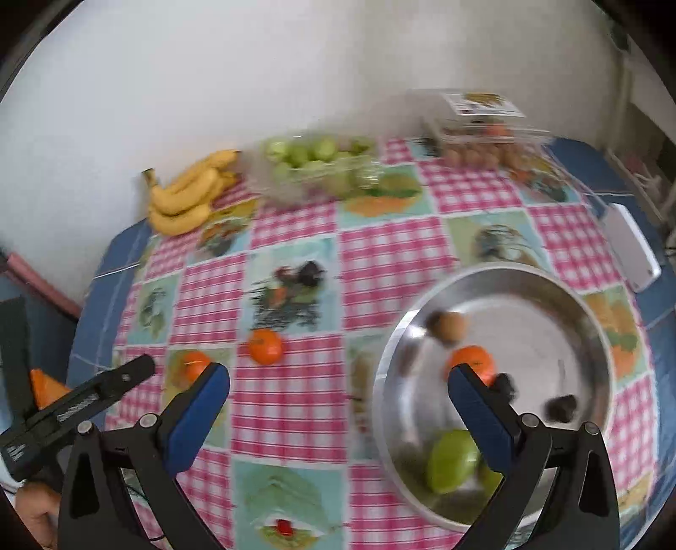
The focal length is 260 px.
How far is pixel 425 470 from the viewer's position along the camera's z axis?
6.62 inches

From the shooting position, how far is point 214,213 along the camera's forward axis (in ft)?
1.363

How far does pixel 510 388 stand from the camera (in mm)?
163

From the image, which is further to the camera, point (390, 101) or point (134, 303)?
point (134, 303)

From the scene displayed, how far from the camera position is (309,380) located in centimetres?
23.6

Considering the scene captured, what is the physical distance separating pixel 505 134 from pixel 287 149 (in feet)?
1.033

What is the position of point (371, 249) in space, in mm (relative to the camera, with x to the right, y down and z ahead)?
(39, -46, 286)

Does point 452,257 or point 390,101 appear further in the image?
point 390,101

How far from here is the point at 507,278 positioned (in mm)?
205

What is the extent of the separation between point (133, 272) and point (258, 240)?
32.4cm

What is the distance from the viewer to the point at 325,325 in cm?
25.8

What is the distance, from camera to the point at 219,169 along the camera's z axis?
0.383 meters

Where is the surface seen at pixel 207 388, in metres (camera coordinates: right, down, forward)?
(-0.049, 0.037, 0.085)

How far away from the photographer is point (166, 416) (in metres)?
0.065

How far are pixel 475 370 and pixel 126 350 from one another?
1.596ft

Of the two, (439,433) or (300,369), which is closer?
(439,433)

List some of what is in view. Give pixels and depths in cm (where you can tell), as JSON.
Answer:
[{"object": "metal bowl", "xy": [397, 339], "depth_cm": 20.5}, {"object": "green apple", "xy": [450, 463], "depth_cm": 14.6}, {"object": "kiwi", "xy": [450, 326], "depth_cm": 20.6}, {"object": "clear punnet", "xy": [482, 144]}]

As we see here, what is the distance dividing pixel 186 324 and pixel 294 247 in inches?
7.18
